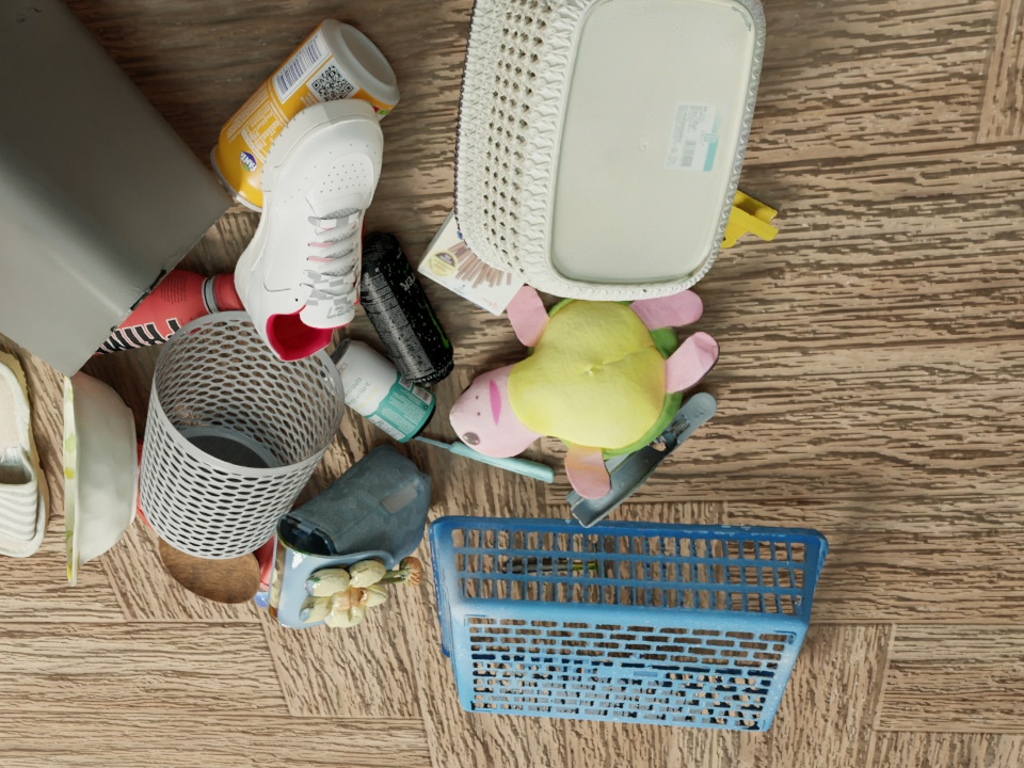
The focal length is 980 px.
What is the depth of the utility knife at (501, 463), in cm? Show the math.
Edges: (418, 436), (554, 478)
True size across the line of sight ~ 13.6 cm
Size in pixels = sqrt((554 - 418)**2 + (478 - 436)**2) = 142 px
Depth = focal length * true size / size in pixels = 980 * 13.6 / 142 = 93.9 cm
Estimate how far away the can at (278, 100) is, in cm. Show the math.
Edges: (377, 47), (230, 193)
True size across the line of sight ~ 15.7 cm
Size in pixels = sqrt((377 - 230)**2 + (193 - 47)**2) = 207 px
Depth = focal length * true size / size in pixels = 980 * 15.7 / 207 = 74.3 cm
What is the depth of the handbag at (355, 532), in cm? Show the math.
Edges: (268, 601), (430, 479)
True size across the line of sight ~ 18.5 cm
Size in pixels = sqrt((430 - 268)**2 + (601 - 479)**2) = 203 px
Depth = focal length * true size / size in pixels = 980 * 18.5 / 203 = 89.3 cm
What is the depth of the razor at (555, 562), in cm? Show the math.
Edges: (498, 566), (603, 549)
True size across the line of sight ~ 10.8 cm
Size in pixels = sqrt((603 - 498)**2 + (566 - 549)**2) = 106 px
Depth = focal length * true size / size in pixels = 980 * 10.8 / 106 = 99.8 cm
